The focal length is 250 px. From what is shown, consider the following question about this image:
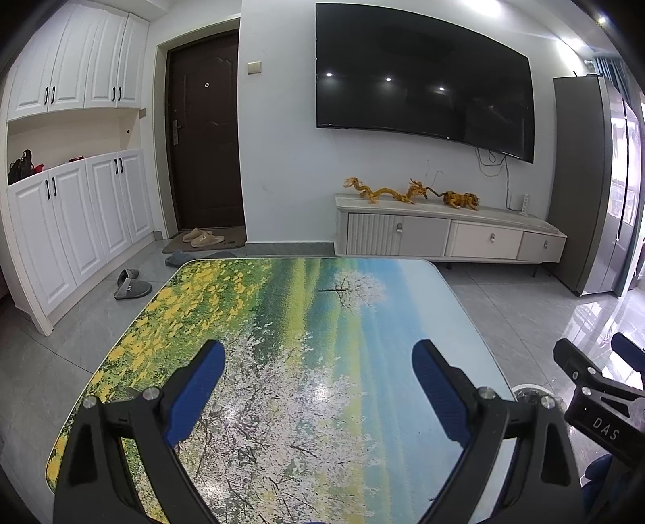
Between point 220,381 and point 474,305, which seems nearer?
point 220,381

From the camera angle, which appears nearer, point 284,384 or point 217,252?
point 284,384

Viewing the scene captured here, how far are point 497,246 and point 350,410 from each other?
154.6cm

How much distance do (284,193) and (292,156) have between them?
9.62 inches

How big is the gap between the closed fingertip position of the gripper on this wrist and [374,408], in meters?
0.17

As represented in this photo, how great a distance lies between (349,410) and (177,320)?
0.31m

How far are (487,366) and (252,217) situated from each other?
61.32 inches

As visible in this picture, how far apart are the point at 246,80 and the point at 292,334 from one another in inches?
61.24

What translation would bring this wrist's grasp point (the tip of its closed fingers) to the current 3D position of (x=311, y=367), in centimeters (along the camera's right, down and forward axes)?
(-0.9, 8.3, 16.0)

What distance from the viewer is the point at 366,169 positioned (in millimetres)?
1380

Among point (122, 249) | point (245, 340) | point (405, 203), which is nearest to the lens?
point (245, 340)

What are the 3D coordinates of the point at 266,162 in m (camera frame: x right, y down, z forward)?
(-0.326, -0.675, 1.397)

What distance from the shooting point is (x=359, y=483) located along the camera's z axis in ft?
0.52

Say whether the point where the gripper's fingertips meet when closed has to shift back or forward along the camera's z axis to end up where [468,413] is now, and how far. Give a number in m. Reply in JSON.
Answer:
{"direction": "back", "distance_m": 0.073}

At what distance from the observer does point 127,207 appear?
160.0 centimetres

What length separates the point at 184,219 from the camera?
2.23 m

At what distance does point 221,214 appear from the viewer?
2201 mm

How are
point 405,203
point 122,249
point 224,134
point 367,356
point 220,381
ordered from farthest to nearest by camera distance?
point 224,134 > point 122,249 > point 405,203 > point 367,356 > point 220,381

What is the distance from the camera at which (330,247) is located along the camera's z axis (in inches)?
64.82

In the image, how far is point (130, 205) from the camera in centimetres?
163.3

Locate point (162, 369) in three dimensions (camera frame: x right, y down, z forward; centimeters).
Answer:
(-21.4, 13.3, 26.9)

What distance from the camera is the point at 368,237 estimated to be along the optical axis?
1281 mm

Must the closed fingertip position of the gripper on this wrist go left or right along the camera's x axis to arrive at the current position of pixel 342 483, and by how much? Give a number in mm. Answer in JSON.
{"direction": "right", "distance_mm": 21}

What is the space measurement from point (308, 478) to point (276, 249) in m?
1.57

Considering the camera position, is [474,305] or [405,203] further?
[405,203]

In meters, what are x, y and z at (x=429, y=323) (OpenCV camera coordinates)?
(0.173, 0.080, 0.354)

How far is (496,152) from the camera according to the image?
1.20 meters
